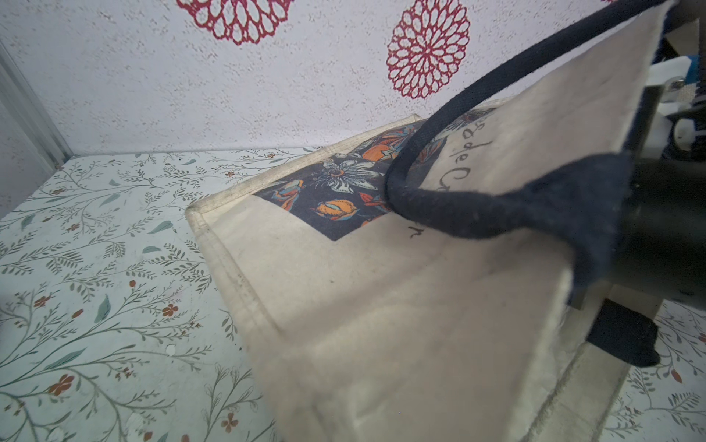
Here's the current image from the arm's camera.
What is the Euclidean distance between the surface at column 66, row 186 and the surface at column 163, row 358, in millimetres? Leave out the unit.
367
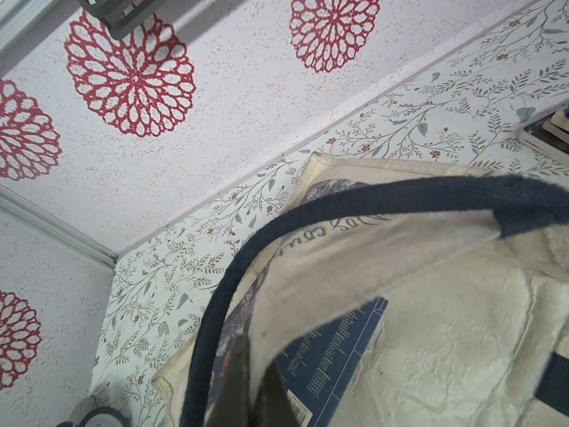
What is the Euclidean distance between the surface at column 222, row 406 and the surface at column 511, row 347, in millimetres? Leave out the unit.
299
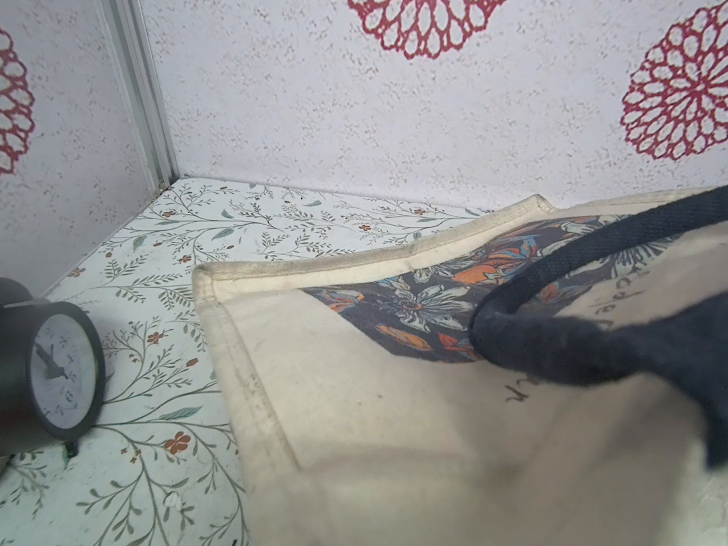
What is the Euclidean distance between the surface at column 129, row 50 and the surface at column 214, row 215, in millimetres? Leave out the unit.
228
